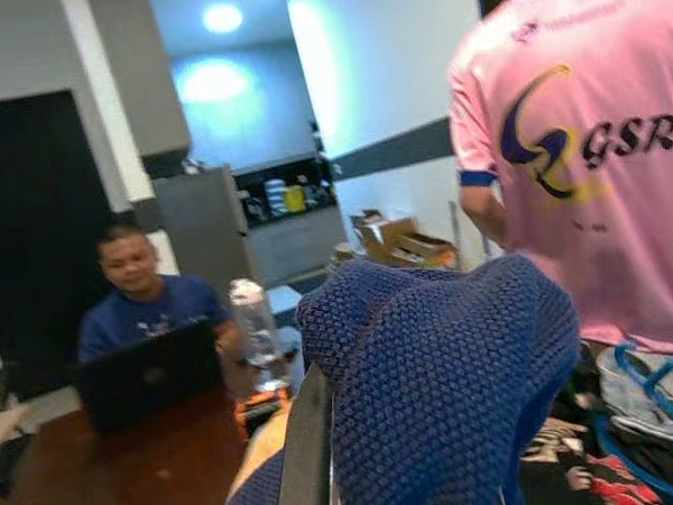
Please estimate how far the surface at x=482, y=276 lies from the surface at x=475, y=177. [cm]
Approx. 80.2 centimetres.
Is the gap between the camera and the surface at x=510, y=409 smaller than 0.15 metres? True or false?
True.
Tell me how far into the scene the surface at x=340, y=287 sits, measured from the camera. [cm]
Approx. 8.4 centimetres.
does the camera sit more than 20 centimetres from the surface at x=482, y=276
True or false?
False.
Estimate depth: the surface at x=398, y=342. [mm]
Approx. 71 millimetres.
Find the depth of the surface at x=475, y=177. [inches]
Approx. 33.1 inches.
